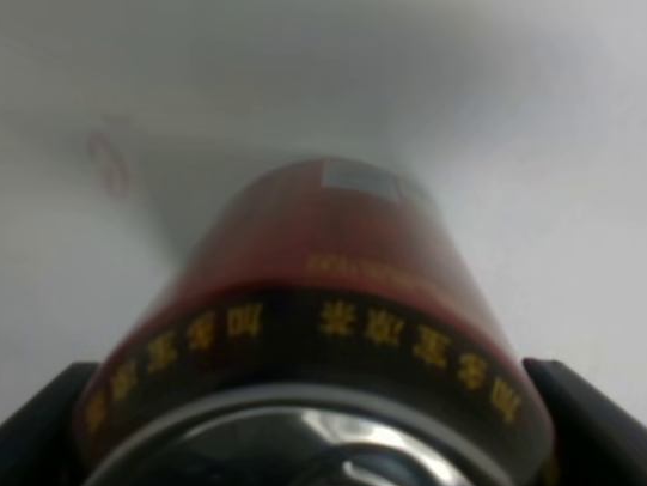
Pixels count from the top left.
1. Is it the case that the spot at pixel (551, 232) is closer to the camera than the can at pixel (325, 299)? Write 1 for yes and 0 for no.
0
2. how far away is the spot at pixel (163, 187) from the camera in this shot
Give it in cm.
15.3 cm.
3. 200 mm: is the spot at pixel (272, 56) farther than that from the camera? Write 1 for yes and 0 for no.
0
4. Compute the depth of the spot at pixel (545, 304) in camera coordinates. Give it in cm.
15.3 cm.
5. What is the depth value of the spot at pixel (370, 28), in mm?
144 mm.
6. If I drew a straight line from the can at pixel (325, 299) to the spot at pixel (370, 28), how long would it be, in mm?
83 mm.
